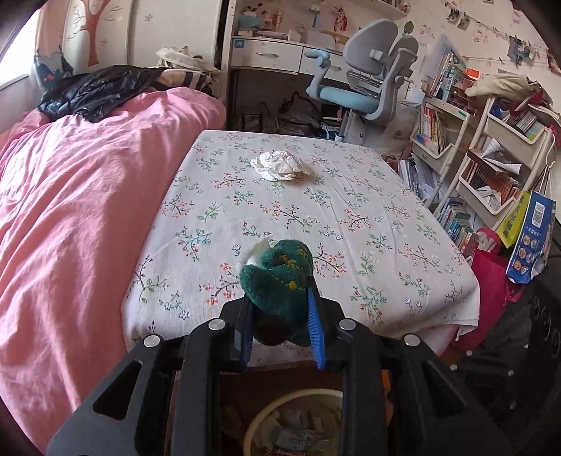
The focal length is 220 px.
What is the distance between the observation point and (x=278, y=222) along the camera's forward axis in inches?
11.62

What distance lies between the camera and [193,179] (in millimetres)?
338

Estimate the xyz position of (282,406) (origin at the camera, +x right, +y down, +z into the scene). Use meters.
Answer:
(0.004, 0.285, 0.262)

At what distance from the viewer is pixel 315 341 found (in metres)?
0.078

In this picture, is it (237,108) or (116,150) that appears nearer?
(116,150)

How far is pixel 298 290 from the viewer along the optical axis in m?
0.104

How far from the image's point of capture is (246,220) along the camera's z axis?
0.943 ft

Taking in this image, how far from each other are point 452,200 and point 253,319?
1076 millimetres

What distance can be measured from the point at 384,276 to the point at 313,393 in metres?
0.217

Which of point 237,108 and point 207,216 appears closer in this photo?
point 207,216

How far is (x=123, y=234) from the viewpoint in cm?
20.9

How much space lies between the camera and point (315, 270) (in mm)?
244

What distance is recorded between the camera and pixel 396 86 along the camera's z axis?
0.696 meters

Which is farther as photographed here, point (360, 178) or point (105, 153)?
point (360, 178)

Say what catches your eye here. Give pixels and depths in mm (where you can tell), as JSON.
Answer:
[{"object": "pink bed", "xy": [68, 211]}, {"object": "bin", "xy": [255, 424]}, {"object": "desk chair", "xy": [365, 87], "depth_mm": 781}, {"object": "crumpled white paper ball", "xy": [278, 165], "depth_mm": 364}, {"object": "floral cloth", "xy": [351, 218], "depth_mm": 330}, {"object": "green fuzzy toy-like scrap", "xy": [278, 278], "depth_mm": 103}]

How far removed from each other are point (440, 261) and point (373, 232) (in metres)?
0.130

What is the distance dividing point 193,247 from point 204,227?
0.037m

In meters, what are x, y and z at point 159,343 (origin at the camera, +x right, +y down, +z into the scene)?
(-0.043, 0.041, 0.061)
